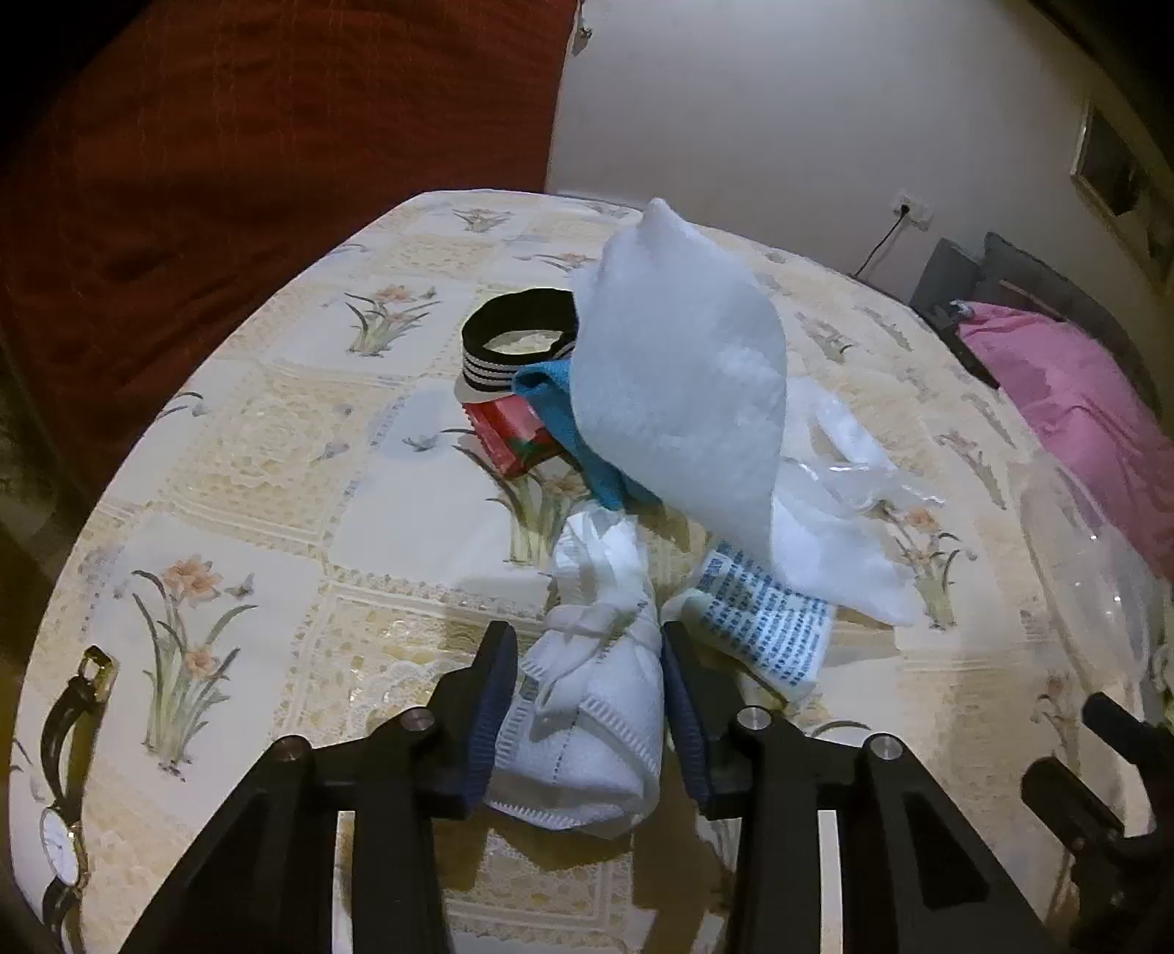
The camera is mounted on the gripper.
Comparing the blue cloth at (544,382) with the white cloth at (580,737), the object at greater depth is the blue cloth.
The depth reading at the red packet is 164 millimeters.
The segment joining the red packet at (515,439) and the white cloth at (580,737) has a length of 109 millimeters.
